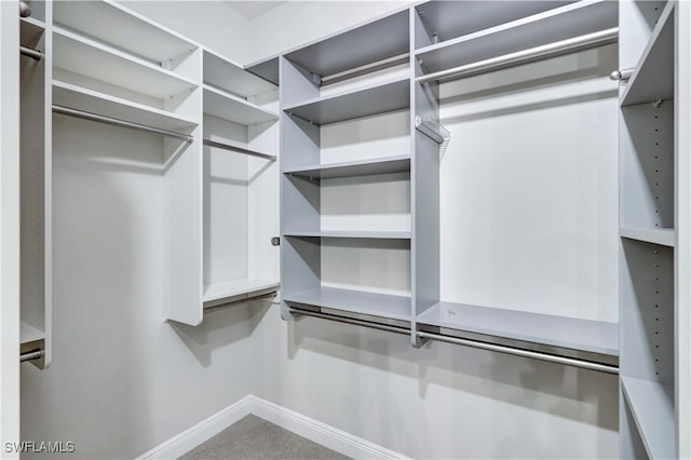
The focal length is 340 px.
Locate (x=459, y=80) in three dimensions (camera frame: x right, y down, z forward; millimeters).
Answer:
(573, -752, 1701)

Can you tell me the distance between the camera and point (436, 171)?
172cm

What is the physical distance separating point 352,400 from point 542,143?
1.74 m

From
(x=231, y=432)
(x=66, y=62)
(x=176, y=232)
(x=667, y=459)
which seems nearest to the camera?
(x=667, y=459)

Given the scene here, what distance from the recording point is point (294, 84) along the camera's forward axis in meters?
1.97

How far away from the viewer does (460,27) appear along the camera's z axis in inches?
63.6

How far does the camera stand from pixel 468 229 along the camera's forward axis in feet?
5.56

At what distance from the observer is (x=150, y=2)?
186cm

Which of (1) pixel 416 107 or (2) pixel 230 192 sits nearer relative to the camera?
(1) pixel 416 107

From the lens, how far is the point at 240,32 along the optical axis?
94.8 inches

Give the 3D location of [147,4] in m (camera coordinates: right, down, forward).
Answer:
(-1.08, -1.23, 1.85)

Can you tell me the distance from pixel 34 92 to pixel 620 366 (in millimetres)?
2216

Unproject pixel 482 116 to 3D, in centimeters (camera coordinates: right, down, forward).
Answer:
(67, -55, 165)

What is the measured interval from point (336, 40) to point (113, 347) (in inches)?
76.6

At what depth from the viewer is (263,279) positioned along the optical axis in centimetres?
238

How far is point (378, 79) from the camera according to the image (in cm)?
194

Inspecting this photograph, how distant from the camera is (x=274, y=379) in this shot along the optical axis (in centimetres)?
241

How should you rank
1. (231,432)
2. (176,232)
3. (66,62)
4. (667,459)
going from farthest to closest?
(231,432) > (176,232) > (66,62) > (667,459)

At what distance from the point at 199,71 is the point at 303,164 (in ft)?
2.37

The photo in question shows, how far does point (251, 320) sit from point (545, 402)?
6.11 ft

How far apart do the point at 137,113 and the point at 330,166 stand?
3.15 ft

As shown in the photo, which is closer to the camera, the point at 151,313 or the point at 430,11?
the point at 430,11
